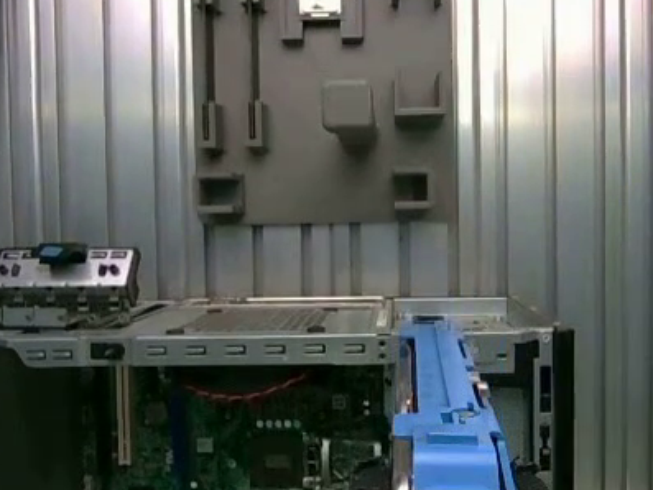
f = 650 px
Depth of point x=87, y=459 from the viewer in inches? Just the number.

21.3

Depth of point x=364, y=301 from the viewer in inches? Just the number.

20.3

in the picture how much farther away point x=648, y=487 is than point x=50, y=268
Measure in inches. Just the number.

3.5

